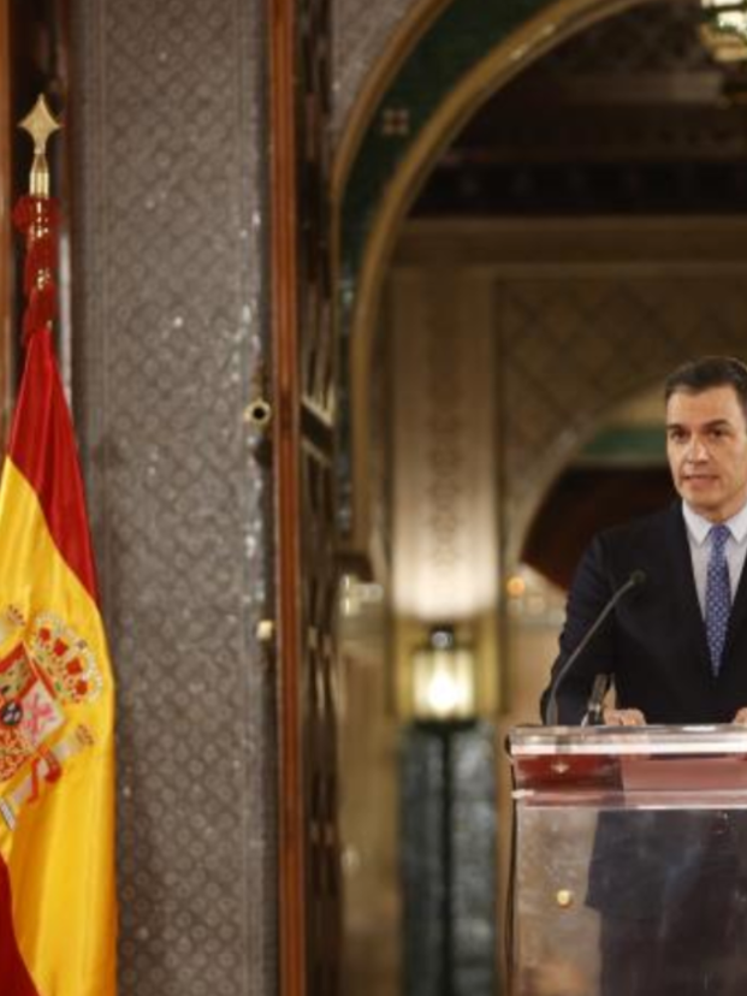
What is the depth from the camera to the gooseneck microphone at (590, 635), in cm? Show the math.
Edges: (634, 570), (585, 723)
Physical span parallel to the image plane ≈ 29.1 cm
Span in pixels = √((634 − 585)² + (723 − 570)²) = 161 px
Focal length ≈ 5100 px
Distance = focal length × physical span ÷ span in pixels = 5100 × 29.1 ÷ 161 = 921.8 cm
